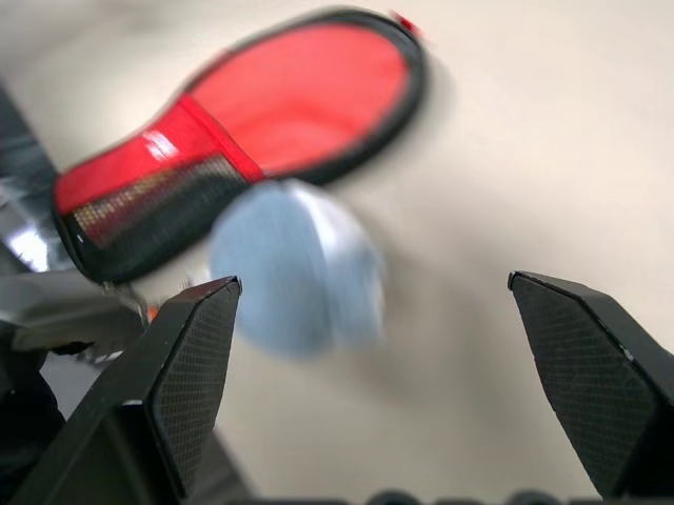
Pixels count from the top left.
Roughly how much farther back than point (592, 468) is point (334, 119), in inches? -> 7.2 inches.
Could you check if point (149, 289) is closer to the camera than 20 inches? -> Yes.
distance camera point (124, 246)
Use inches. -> 9.7 inches.
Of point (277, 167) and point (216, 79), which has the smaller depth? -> Point (277, 167).
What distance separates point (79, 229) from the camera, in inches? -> 10.2 inches.
